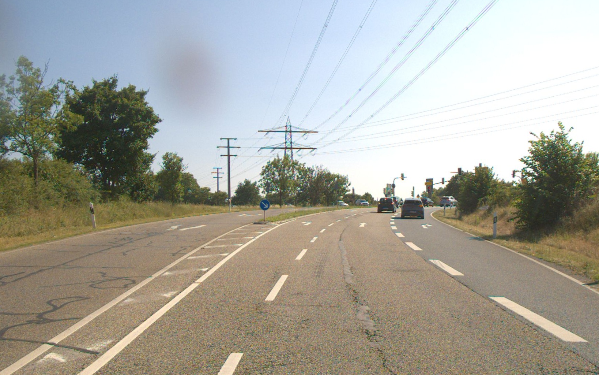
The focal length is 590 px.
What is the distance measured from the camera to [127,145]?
1529 inches

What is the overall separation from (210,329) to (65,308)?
7.99 ft

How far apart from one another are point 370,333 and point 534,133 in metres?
24.0

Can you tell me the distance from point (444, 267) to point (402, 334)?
7.22 meters

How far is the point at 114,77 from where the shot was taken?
40617 mm

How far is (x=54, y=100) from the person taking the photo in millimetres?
28119

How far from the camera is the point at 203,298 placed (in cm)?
890

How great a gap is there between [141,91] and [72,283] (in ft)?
104

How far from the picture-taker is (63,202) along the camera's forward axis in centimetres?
3020

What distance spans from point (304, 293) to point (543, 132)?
2188 centimetres

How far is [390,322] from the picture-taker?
7238mm

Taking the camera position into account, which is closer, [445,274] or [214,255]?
[445,274]

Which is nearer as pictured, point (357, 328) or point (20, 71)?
point (357, 328)

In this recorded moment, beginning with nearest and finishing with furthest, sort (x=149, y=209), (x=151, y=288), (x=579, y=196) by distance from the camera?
(x=151, y=288) → (x=579, y=196) → (x=149, y=209)

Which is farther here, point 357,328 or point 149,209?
point 149,209

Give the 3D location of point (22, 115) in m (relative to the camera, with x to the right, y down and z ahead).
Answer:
(-13.07, -3.21, 27.81)

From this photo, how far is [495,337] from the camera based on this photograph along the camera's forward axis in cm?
654

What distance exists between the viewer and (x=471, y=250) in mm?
18469

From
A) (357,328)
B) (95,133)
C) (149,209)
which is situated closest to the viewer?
(357,328)

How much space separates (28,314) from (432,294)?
5.95m

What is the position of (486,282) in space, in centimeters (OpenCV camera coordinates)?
(355, 172, 1121)

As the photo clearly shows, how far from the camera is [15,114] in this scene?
27502 millimetres

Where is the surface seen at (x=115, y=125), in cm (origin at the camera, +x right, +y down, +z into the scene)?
(-1287, -416, 4124)
